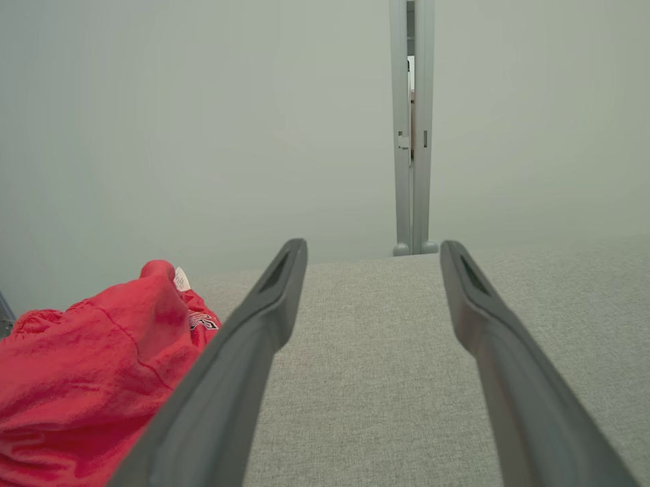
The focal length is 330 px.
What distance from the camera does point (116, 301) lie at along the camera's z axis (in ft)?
0.733

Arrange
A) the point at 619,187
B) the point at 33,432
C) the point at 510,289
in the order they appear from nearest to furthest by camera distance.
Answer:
the point at 33,432 → the point at 510,289 → the point at 619,187

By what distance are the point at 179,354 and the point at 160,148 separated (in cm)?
59.1

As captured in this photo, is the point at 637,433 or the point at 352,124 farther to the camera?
the point at 352,124

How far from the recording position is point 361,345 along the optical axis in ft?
1.021

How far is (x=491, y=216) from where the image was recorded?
2.492 feet

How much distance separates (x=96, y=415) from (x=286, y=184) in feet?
1.933

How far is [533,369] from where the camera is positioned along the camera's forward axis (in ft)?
0.206

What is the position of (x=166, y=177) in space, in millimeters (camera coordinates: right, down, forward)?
(-336, -142, 736)

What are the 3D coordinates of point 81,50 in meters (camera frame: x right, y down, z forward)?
(-0.455, -0.362, 0.631)

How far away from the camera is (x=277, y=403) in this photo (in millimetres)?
271

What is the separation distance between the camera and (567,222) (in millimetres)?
763

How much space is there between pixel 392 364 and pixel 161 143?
0.653m

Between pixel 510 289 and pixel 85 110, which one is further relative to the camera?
pixel 85 110

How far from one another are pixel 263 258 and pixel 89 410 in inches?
24.59

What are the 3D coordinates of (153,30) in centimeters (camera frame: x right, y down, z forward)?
(-31.5, -39.4, 61.5)

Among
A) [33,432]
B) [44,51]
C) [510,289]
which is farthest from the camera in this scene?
[44,51]

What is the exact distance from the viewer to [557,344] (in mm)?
275

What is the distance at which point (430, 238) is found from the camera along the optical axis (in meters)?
0.789

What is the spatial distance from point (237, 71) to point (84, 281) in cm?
62.8

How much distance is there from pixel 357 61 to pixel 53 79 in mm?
585

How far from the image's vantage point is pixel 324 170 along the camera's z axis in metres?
0.723

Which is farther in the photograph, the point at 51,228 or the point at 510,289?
the point at 51,228
